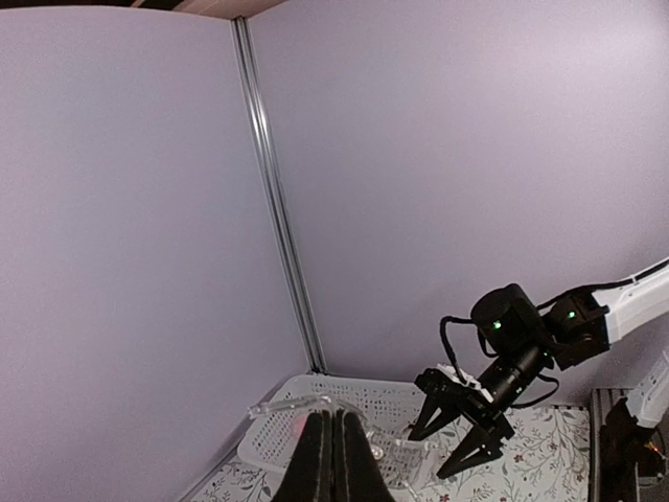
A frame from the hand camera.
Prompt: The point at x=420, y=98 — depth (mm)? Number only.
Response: 623

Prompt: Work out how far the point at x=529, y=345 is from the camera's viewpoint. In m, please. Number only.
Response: 0.374

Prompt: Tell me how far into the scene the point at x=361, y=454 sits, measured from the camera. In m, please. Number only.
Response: 0.071

